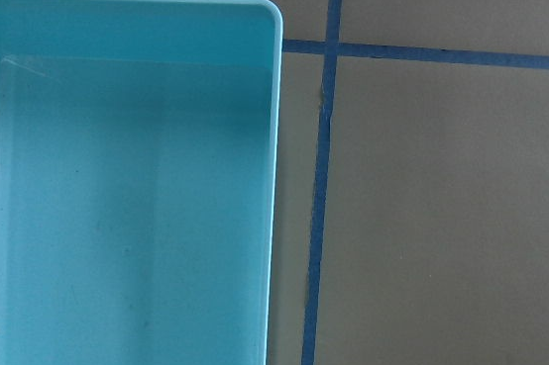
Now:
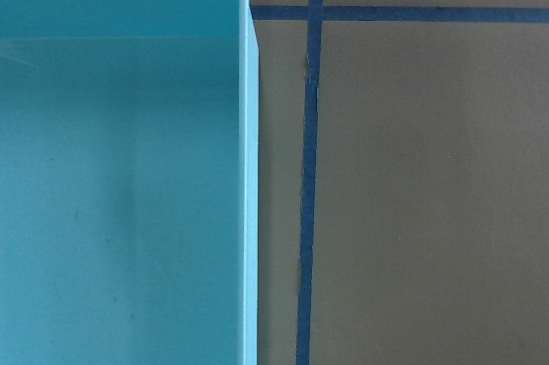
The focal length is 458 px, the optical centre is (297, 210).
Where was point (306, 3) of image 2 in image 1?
[323, 39]
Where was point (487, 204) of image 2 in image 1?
[481, 229]
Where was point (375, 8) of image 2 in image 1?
[386, 47]
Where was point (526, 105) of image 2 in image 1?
[519, 141]
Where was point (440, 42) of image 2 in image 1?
[444, 80]
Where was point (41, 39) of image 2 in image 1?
[73, 58]
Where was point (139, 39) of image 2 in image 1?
[166, 63]
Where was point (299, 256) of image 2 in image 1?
[307, 271]
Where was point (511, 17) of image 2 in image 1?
[508, 61]
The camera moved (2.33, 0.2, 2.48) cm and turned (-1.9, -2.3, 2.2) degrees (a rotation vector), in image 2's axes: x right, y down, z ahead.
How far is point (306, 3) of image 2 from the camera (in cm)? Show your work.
Match in image 1: (323, 39)
Lens distortion: small
Corrected for the turn = (323, 39) rotated by (1.9, 2.3, -2.2) degrees = (335, 20)
Parallax in x = 335 - 306 = 29 px
Pixels from centre = 335 - 297 = 38 px
Depth = (focal length × move right - pixels from centre × move ahead) / parallax = (458 × 2.33 - 38 × 2.48) / 29 = (1067.14 - 94.24) / 29 = 972.9 / 29 = 33.5 cm
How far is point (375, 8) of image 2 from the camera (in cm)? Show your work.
Match in image 1: (386, 47)
Lens distortion: small
Corrected for the turn = (386, 47) rotated by (1.9, 2.3, -2.2) degrees = (400, 24)
Parallax in x = 400 - 375 = 25 px
Pixels from centre = 400 - 297 = 103 px
Depth = (focal length × move right - pixels from centre × move ahead) / parallax = (458 × 2.33 - 103 × 2.48) / 25 = (1067.14 - 255.44) / 25 = 811.7 / 25 = 32.5 cm
